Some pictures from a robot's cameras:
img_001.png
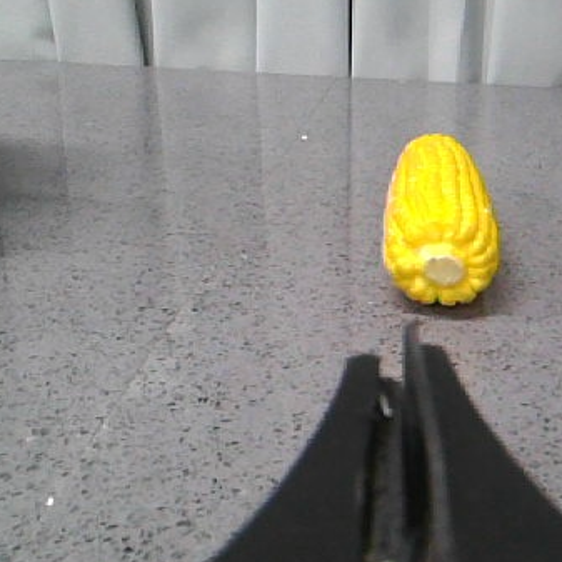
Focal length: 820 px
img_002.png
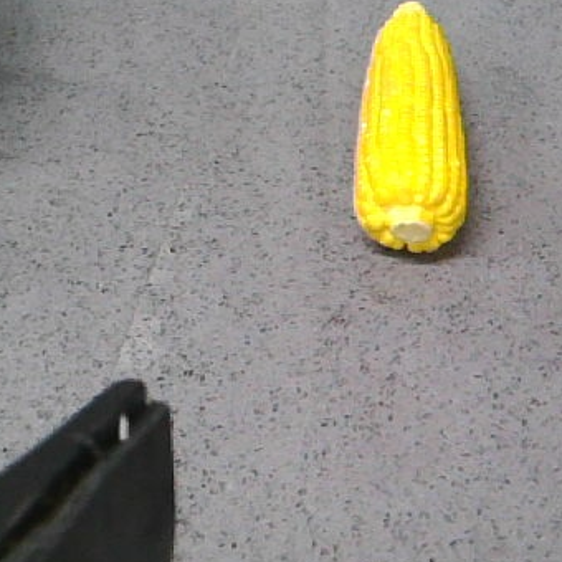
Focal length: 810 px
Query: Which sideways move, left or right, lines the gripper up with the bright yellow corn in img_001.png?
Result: right
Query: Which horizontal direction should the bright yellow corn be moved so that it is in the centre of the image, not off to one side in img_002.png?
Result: left
